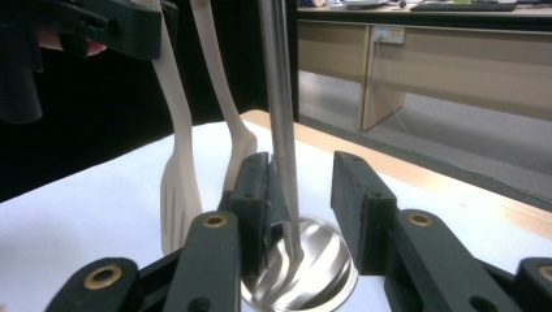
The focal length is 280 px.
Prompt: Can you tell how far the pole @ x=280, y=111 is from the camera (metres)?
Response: 0.230 metres

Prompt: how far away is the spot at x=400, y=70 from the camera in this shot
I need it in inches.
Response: 61.2 inches

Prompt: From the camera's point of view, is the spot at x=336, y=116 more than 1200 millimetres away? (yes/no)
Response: yes

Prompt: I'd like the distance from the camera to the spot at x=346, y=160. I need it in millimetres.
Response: 98 millimetres

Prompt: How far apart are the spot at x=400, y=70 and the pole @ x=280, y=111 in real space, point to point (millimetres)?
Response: 1557 millimetres

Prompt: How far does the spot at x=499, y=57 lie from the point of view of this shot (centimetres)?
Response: 119.9 centimetres

